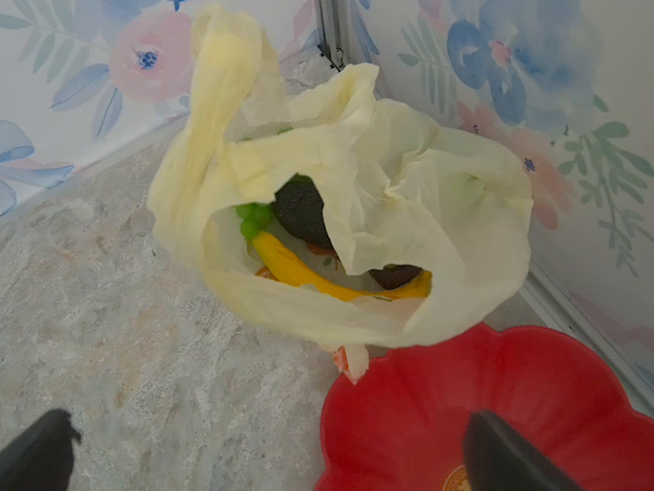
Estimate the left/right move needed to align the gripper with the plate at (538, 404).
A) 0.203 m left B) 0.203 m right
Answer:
B) 0.203 m right
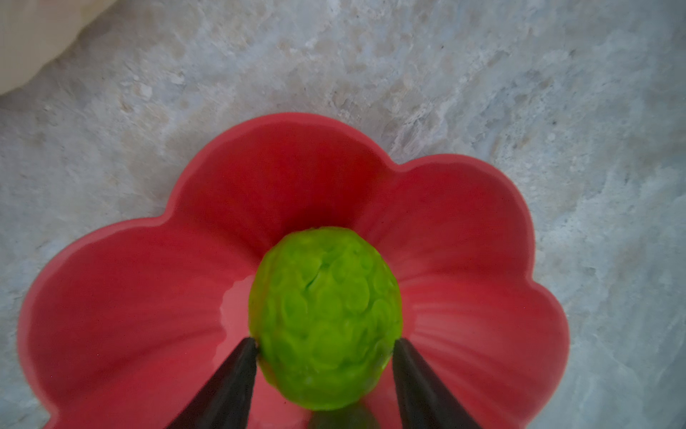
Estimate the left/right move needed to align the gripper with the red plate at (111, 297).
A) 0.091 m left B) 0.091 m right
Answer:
A) 0.091 m left
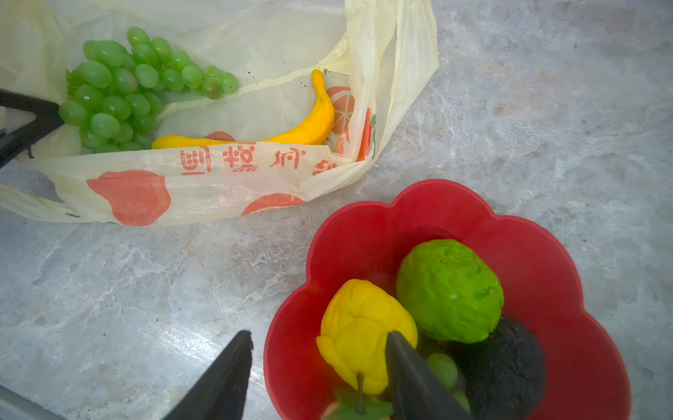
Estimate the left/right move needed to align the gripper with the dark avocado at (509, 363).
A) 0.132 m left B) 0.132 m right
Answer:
B) 0.132 m right
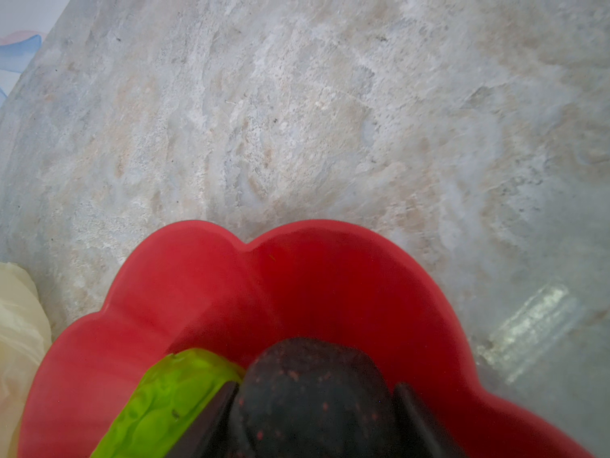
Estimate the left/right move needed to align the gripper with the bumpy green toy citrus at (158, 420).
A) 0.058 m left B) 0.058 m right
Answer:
A) 0.058 m left
